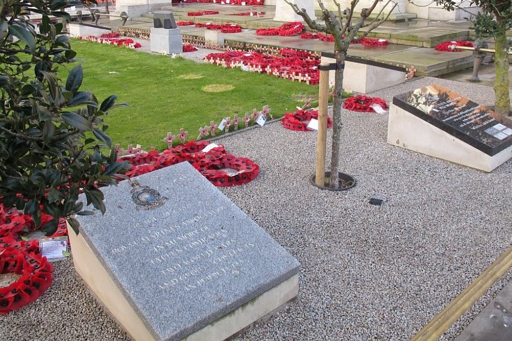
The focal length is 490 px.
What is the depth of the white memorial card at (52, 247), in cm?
435.9
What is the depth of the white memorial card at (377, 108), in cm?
832.0
